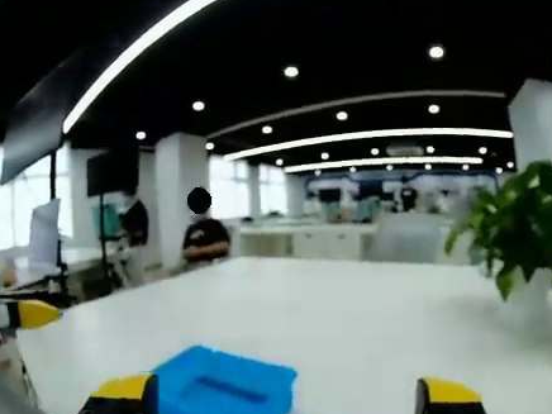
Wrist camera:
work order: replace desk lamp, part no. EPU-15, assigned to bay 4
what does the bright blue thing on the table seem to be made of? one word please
plastic

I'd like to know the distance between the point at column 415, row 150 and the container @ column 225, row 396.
Around 506.5 cm.

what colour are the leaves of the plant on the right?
green

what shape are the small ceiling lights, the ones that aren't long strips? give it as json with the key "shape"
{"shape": "round"}

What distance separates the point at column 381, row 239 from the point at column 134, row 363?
Around 149.9 cm.

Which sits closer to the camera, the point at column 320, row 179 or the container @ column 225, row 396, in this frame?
The container @ column 225, row 396.

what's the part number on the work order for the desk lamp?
the part number is EPU-15.

